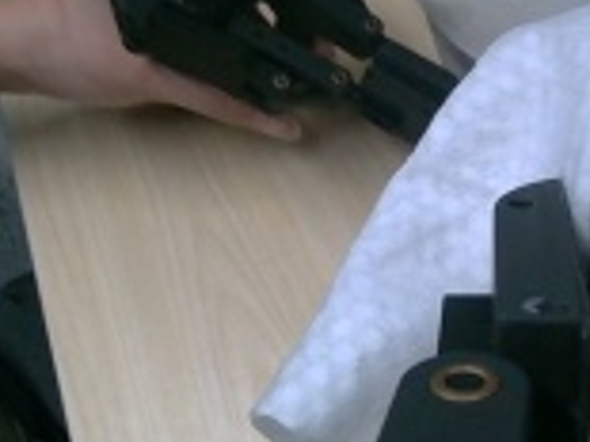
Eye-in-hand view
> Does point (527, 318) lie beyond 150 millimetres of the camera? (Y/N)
N
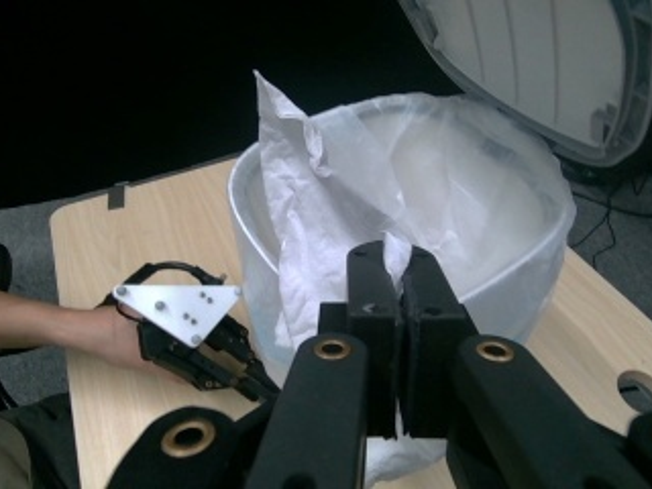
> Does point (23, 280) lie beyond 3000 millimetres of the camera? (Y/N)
N
